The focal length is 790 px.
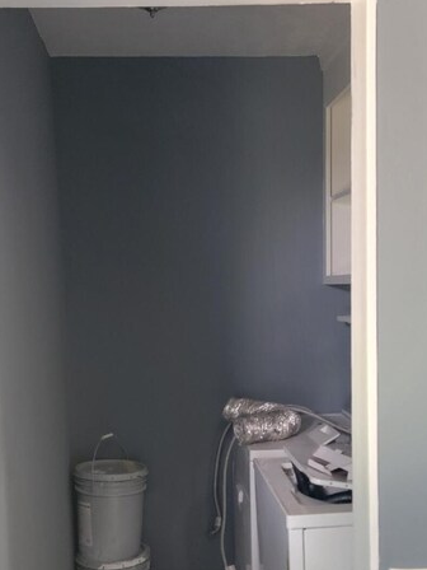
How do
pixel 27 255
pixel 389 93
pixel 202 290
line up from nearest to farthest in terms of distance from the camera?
pixel 389 93 → pixel 27 255 → pixel 202 290

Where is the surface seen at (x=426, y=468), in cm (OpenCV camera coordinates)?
(42, 36, 153)

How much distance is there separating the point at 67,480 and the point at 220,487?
660mm

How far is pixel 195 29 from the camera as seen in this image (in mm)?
2955

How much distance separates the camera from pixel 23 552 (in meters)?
1.96

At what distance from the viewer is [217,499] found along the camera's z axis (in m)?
3.28

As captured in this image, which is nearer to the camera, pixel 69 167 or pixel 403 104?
pixel 403 104

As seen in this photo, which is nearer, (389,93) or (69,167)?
(389,93)

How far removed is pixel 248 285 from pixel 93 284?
0.63m

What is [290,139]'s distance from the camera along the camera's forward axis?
331cm

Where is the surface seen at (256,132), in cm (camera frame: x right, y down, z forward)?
(17, -60, 329)

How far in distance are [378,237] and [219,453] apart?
6.40 feet

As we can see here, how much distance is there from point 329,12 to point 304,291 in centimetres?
106

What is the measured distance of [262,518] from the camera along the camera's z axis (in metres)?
2.41

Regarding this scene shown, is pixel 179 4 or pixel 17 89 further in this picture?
pixel 17 89

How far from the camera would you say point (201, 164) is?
10.8ft

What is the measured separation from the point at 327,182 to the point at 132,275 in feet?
2.81

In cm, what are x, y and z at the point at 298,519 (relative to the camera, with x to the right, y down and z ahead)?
(21, 58, 190)

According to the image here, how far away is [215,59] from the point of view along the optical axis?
10.7ft

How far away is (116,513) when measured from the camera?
298cm

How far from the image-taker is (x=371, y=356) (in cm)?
152

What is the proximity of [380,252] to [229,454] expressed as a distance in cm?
192

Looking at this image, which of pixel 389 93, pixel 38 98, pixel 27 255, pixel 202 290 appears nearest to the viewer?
pixel 389 93
